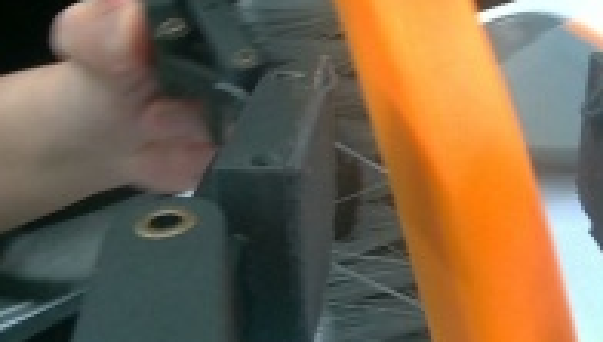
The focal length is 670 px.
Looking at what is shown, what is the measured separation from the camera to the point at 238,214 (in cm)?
7.9

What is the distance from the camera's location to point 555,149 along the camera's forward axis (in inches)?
13.88

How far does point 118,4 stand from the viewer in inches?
7.30

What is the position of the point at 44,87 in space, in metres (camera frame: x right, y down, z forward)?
(-0.103, -0.035, 0.290)

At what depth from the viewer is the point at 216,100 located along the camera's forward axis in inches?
6.74

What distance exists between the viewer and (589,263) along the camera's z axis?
307 mm

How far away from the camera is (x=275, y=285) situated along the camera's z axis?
82mm

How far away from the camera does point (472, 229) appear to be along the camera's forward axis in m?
0.082

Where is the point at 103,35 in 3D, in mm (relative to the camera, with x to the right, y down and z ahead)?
(-52, -36, 186)

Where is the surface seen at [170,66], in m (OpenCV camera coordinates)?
(-0.032, -0.027, 0.177)

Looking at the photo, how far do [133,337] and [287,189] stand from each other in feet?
0.077

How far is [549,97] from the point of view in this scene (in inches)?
16.16

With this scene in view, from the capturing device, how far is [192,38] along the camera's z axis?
0.591ft
